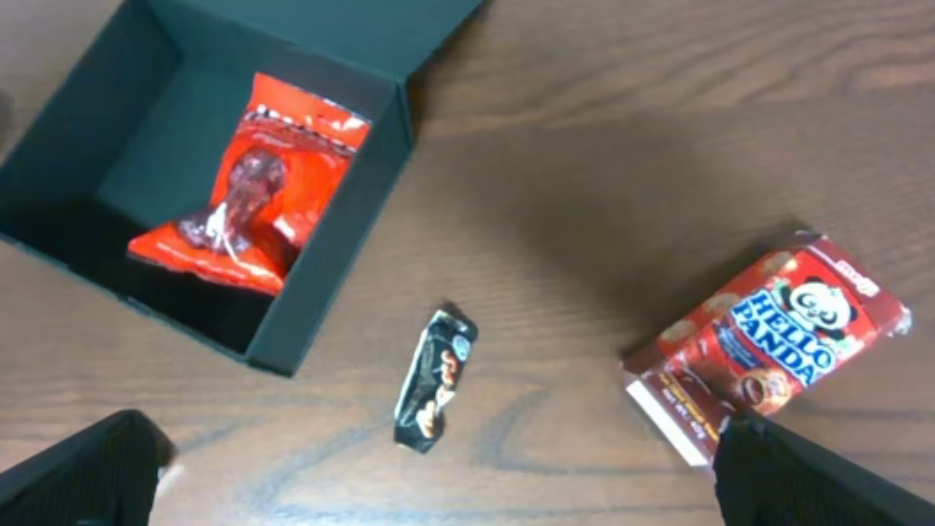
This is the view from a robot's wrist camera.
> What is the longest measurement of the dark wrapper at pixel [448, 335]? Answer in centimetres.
That's around 8.4 centimetres.
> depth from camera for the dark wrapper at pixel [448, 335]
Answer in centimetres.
The dark wrapper at pixel [448, 335] sits about 35.0 centimetres away.
